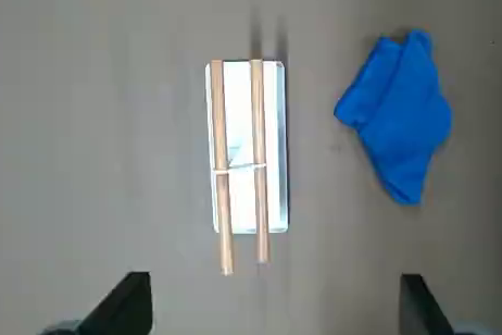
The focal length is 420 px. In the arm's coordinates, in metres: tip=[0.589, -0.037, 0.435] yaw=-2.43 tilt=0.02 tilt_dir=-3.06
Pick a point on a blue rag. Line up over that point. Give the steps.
Blue rag: at (393, 104)
Spot straight below the gripper: (295, 136)
Offset right in the picture ≈ 0.133 m
Offset up in the picture ≈ 0.044 m
Picture right, in the arm's axes = (cos(yaw), sin(yaw)) = (cos(-2.43), sin(-2.43)) = (-0.757, -0.653)
Picture up, in the arm's axes = (-sin(yaw), cos(yaw)) = (0.653, -0.757)
Move = offset right * picture right + offset up * picture up = 0.133 * (-0.757, -0.653) + 0.044 * (0.653, -0.757) = (-0.072, -0.120) m
New position = tip + move = (0.589, -0.037) + (-0.072, -0.120) = (0.517, -0.157) m
Distance to move = sqrt((-0.072)^2 + (-0.120)^2) = 0.140 m
Lined up to begin with (within 0.02 m)? 0.140 >= 0.02, so no
